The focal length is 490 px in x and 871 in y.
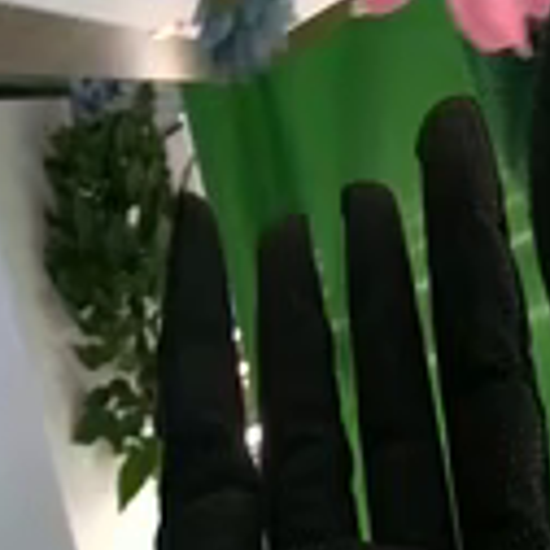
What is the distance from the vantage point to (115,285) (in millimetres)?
2696

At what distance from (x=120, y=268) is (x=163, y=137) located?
0.571 meters

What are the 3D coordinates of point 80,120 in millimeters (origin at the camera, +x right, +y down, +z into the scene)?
(-964, -438, 2728)

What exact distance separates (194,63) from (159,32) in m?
0.058

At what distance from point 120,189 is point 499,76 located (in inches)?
88.85

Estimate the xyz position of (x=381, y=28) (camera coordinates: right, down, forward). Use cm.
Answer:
(25.3, -32.7, 115.0)

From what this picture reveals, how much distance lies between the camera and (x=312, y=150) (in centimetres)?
127.7

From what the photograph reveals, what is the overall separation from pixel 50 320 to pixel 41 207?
0.312 meters

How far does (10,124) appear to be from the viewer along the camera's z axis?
251.7 cm

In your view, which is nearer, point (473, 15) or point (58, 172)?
point (473, 15)

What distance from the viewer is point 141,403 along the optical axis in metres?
2.735

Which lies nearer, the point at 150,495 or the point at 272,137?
the point at 272,137

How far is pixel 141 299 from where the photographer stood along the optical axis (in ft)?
9.193

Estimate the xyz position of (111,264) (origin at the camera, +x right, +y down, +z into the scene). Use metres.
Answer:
(-0.814, -0.027, 2.696)

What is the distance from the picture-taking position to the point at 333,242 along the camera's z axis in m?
1.283

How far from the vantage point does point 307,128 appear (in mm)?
1273

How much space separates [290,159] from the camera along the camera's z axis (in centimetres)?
130.5

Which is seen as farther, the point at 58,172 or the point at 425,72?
the point at 58,172

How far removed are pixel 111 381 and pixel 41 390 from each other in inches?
13.63

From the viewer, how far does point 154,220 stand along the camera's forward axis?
281.7 cm

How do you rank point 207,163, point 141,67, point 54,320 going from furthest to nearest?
point 54,320
point 207,163
point 141,67

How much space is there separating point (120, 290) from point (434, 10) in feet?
6.606

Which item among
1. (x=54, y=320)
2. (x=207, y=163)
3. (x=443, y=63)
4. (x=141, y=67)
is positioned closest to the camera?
(x=141, y=67)
